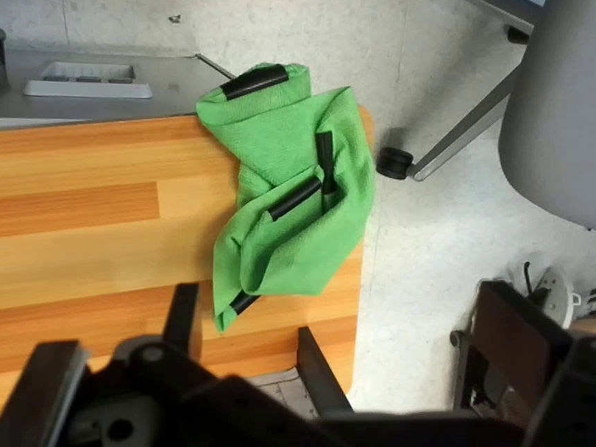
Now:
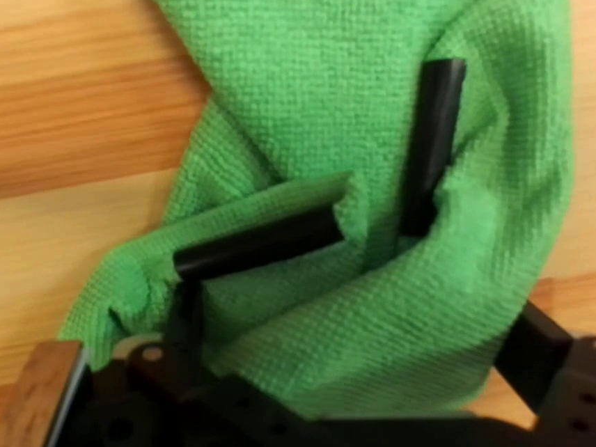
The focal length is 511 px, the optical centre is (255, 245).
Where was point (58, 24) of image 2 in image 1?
[73, 164]
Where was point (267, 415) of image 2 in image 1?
on the gripper
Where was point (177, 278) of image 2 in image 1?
moved
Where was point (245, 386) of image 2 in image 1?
on the gripper
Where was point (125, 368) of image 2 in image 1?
on the gripper
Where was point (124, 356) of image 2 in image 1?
on the gripper
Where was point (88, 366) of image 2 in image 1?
on the gripper
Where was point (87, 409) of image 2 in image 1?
on the gripper
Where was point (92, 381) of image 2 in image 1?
on the gripper
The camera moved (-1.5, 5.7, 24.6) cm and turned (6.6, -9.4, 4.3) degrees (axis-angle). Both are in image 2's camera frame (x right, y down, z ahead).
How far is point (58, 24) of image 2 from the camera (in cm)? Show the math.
Match in image 1: (73, 164)
Lens distortion: small
Corrected for the turn = (73, 164) rotated by (-6.6, 9.4, -4.3) degrees = (161, 236)
Shift in y = 236 − 24 = 212 px
Pixels from centre = 236 − 245 = -9 px
Depth = (focal length × move down − pixels from centre × move ahead) ÷ shift = (511 × 5.7 − (-9) × 24.6) ÷ 212 = (2912.7 − (-221.4)) ÷ 212 = 3134.1 ÷ 212 = 14.8 cm
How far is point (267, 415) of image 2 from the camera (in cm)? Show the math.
Match in image 1: it moves with the camera, so can't triangulate
Depth ≈ 8.7 cm
